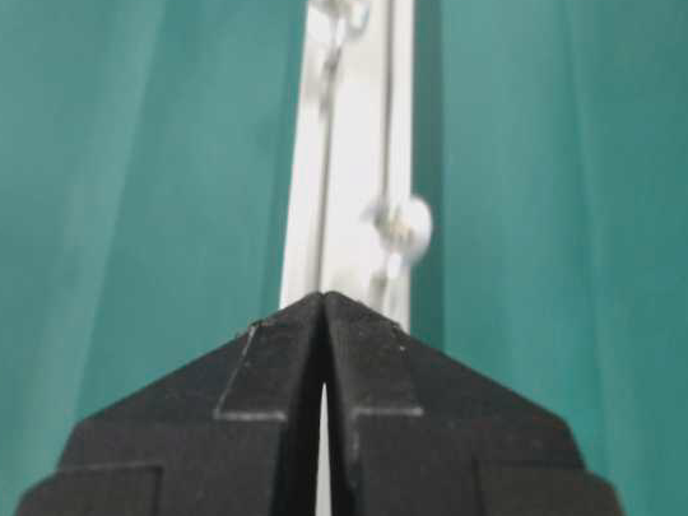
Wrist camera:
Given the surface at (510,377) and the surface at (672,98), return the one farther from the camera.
the surface at (672,98)
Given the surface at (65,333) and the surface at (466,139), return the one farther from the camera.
the surface at (466,139)
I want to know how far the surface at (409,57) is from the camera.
44.3 cm
